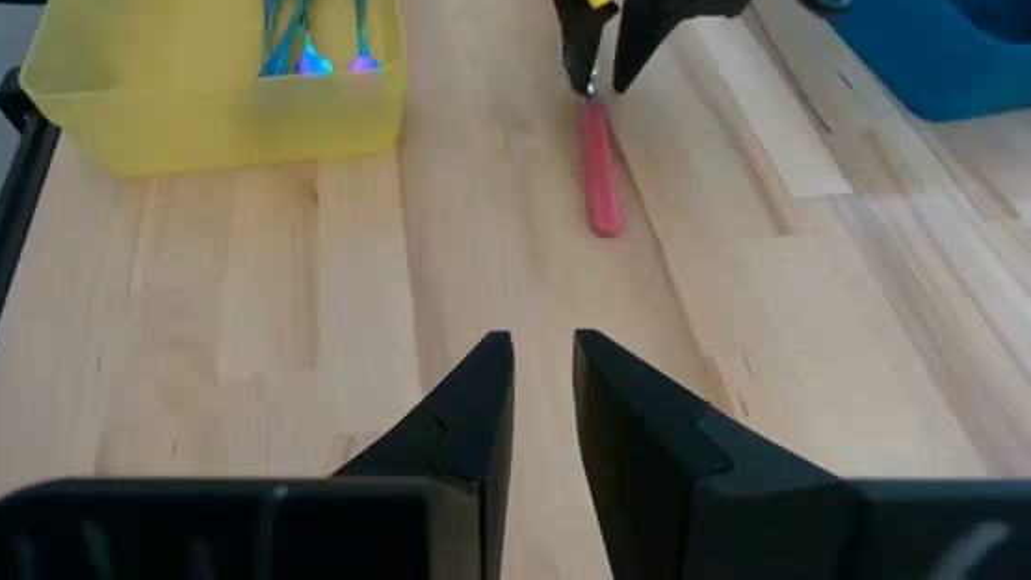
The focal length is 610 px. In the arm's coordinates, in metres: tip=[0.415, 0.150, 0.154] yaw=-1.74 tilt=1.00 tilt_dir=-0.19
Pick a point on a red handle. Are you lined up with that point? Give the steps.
Red handle: at (604, 216)
Spot straight below the gripper: (500, 540)
Gap right in the picture ≈ 0.059 m
Gap up in the picture ≈ 0.167 m
Picture right, in the arm's axes = (cos(yaw), sin(yaw)) = (cos(-1.74), sin(-1.74)) = (-0.168, -0.986)
Picture up, in the arm's axes = (-sin(yaw), cos(yaw)) = (0.986, -0.168)
Move = gap right × picture right + gap up × picture up = 0.059 × (-0.168, -0.986) + 0.167 × (0.986, -0.168) = (0.155, -0.086) m
Goal = tip + move = (0.415, 0.150) + (0.155, -0.086) = (0.570, 0.064) m
Length of the move = √(0.155² + (-0.086)²) = 0.177 m
Lined up (within 0.02 m)? 0.177 ≥ 0.02, so no
